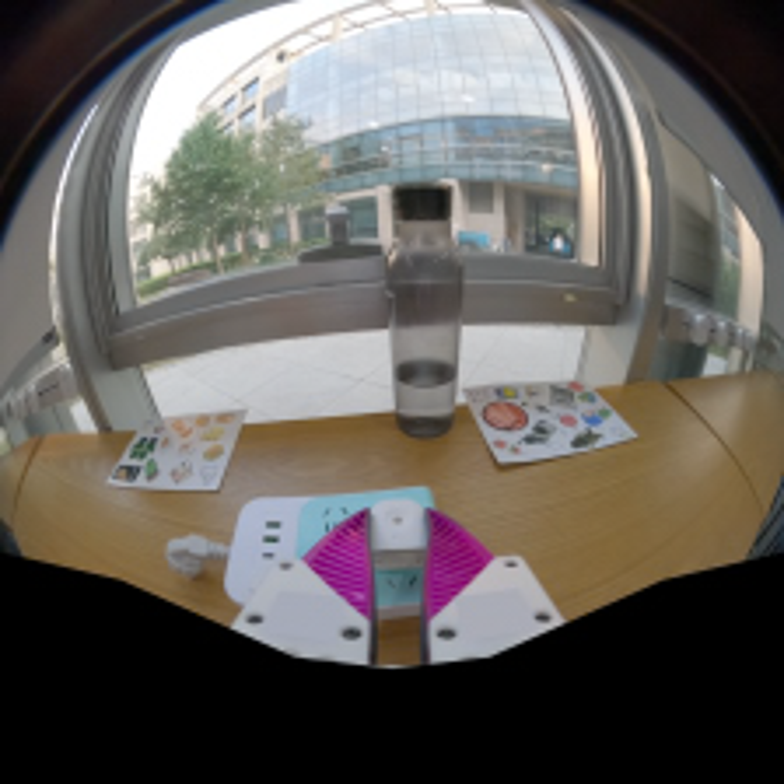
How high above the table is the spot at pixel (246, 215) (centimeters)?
26.7 centimetres.

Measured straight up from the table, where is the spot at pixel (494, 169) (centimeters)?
31.8 centimetres.

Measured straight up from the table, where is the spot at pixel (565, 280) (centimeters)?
14.9 centimetres.

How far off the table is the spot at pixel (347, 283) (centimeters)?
14.8 centimetres.

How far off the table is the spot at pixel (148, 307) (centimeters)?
17.0 centimetres.

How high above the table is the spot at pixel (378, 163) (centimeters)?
31.9 centimetres.

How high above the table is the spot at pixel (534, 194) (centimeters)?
28.5 centimetres.

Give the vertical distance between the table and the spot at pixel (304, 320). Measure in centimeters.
10.6 centimetres.

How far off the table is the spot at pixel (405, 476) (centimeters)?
0.0 centimetres.

